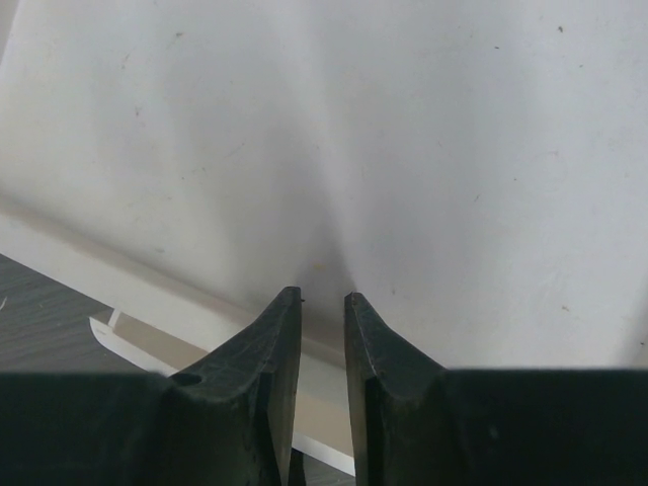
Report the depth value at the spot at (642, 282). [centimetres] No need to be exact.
14cm
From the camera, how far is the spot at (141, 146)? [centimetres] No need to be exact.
15cm
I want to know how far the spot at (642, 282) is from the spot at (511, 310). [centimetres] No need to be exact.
4cm
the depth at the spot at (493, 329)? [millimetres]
147mm
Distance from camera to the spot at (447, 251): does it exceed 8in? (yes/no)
No
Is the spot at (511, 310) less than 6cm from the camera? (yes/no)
No
